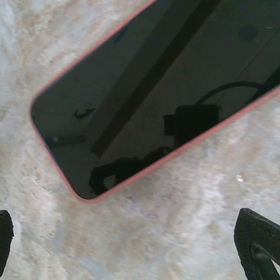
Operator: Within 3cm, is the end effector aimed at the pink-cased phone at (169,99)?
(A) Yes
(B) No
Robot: (B) No
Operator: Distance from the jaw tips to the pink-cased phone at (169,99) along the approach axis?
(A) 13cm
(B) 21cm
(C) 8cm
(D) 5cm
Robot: (D) 5cm
